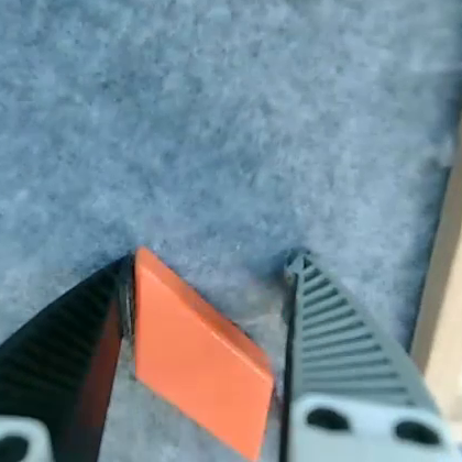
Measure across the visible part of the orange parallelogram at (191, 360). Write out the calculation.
Actual size ~ 2.6 cm
Edge pixels: (161, 395), (227, 320)
Size in the image = sqrt((227 - 161)**2 + (395 - 320)**2) = 100 px
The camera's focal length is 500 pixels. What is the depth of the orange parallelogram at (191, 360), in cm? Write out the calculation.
Distance from the camera = focal length * actual size / size in the image = 500 * 2.6 / 100 = 13.0 cm
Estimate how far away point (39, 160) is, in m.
0.11
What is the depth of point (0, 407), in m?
0.08
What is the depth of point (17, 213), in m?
0.11
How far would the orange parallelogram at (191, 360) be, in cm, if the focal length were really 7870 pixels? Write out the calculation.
Distance from the camera = focal length * actual size / size in the image = 7870 * 2.6 / 100 = 204.6 cm
